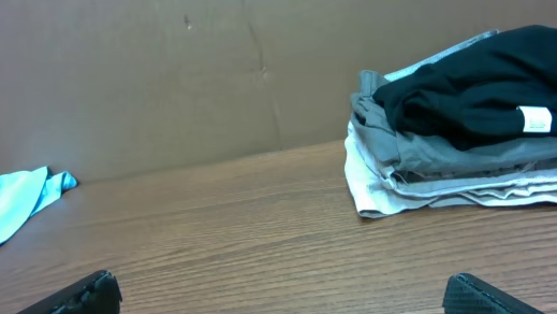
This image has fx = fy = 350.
What's the depth of the spot at pixel (398, 46) in this frame?
Answer: about 574 mm
Please report how much more distance separates the camera from the spot at pixel (67, 229) than from the spot at pixel (196, 231).
Answer: about 97 mm
Which is nearer to us in this shot, the spot at pixel (457, 301) or the spot at pixel (448, 247)?
Answer: the spot at pixel (457, 301)
Judging from the image, how far is the spot at pixel (196, 231) from the spot at pixel (474, 142)?
Answer: about 352 mm
